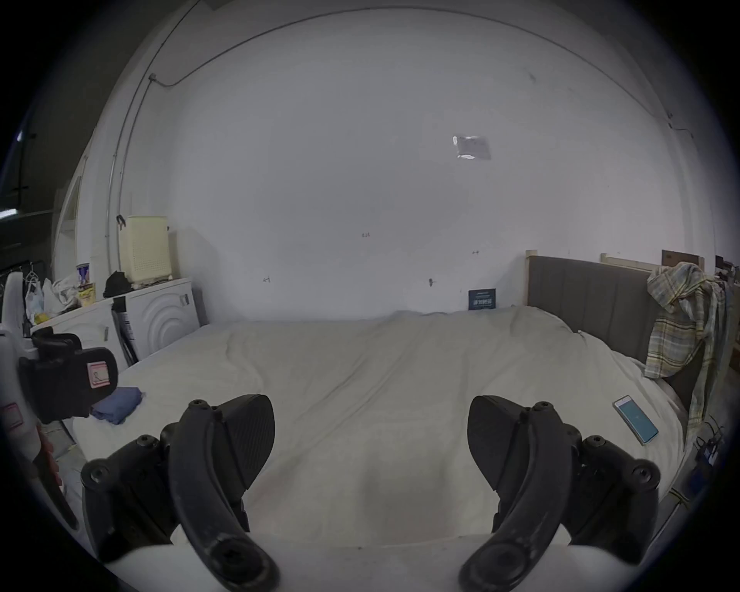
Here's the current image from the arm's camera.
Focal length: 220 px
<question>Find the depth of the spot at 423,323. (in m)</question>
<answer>Estimated at 1.023 m.</answer>
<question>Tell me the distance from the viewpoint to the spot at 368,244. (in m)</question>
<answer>1.179 m from the camera.</answer>
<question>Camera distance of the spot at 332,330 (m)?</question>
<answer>Around 1.036 m.</answer>
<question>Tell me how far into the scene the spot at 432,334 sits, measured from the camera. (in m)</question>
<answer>Estimated at 0.877 m.</answer>
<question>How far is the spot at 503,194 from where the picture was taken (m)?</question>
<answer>It's 1.041 m away.</answer>
